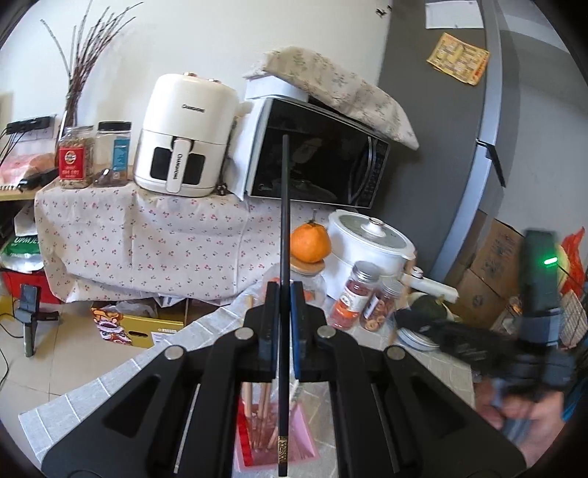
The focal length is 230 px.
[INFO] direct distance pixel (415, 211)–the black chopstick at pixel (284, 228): 802 millimetres.
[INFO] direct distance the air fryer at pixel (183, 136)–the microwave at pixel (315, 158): 333 millimetres.
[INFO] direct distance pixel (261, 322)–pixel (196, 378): 36 millimetres.
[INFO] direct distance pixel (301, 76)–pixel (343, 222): 352 millimetres.
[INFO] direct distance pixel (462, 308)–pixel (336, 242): 995 millimetres.
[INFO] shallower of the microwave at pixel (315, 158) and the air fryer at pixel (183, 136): The air fryer.
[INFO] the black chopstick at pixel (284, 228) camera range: 137 millimetres.
